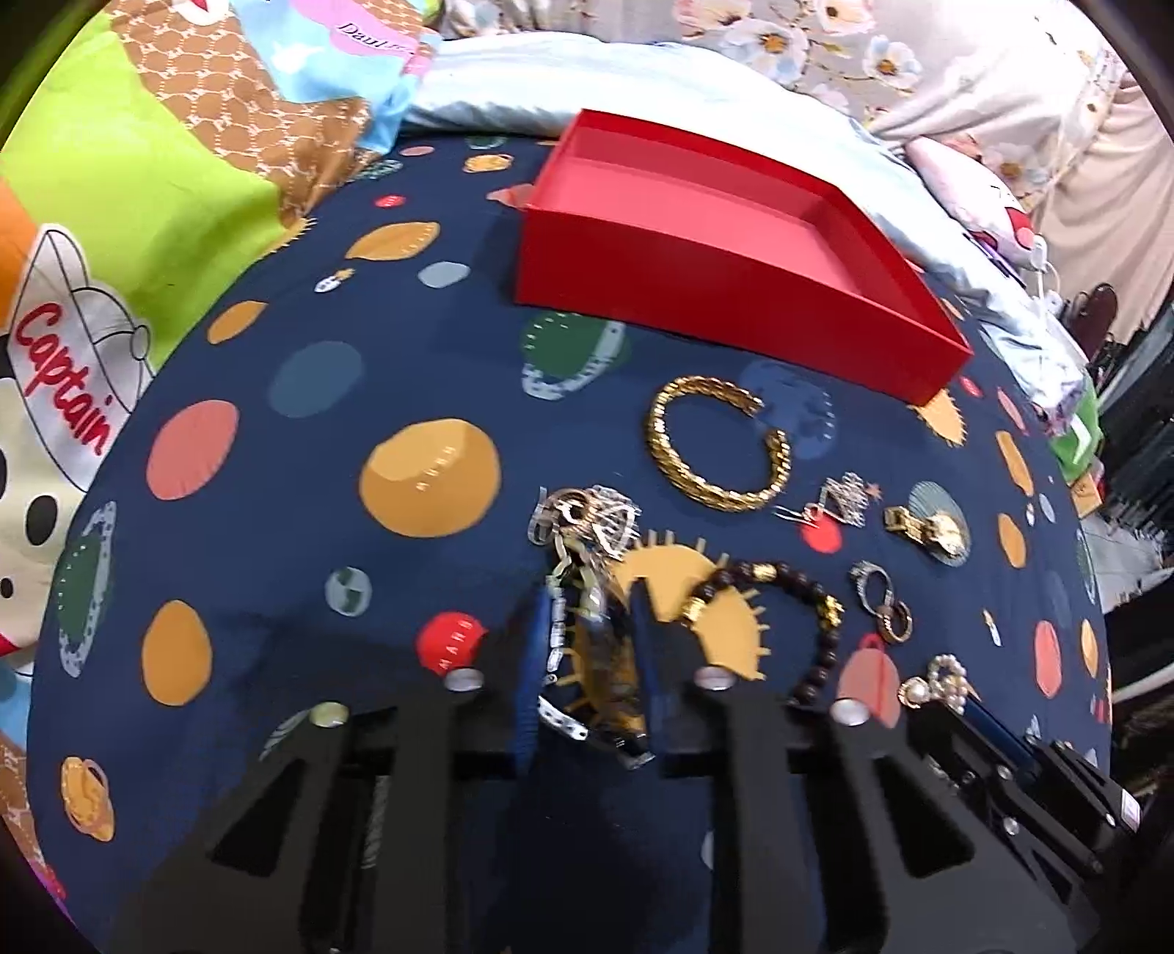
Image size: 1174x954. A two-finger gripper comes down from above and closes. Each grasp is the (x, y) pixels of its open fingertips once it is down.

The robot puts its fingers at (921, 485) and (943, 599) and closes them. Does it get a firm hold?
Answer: Yes

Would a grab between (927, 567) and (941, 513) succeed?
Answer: Yes

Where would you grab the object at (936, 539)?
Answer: [[912, 576], [954, 511]]

